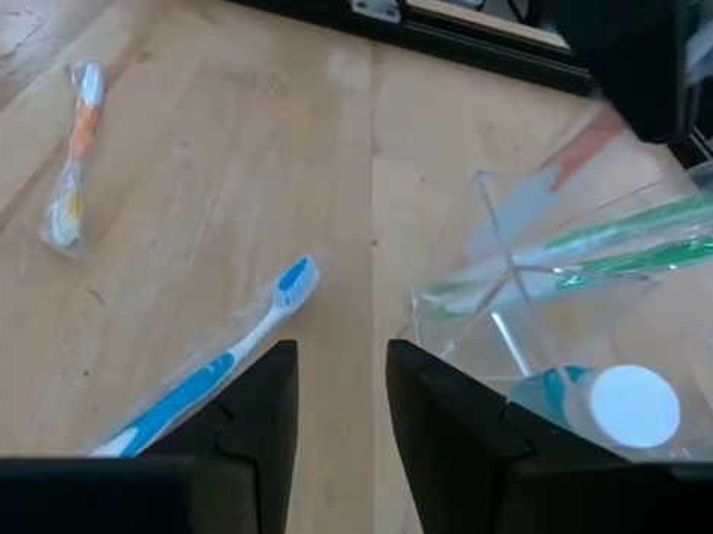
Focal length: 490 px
Q: From the wrist camera view, is the blue tube located at (x=618, y=407) on the gripper's left side?
Options: Yes | No
A: No
